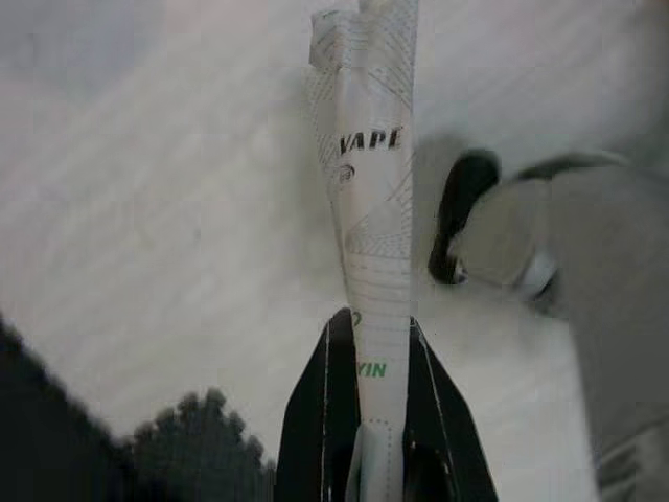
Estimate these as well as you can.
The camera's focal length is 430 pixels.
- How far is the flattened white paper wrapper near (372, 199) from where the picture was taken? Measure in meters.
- Around 0.073 meters.
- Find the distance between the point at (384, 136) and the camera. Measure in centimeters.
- The camera is 7.5 centimeters from the point at (384, 136).
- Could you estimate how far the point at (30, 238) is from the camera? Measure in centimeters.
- It's roughly 62.8 centimeters from the lens.
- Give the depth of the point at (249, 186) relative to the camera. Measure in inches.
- I'd say 22.5 inches.
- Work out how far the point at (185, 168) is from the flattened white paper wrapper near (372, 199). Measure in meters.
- About 0.556 meters apart.
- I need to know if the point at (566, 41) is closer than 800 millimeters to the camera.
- Yes
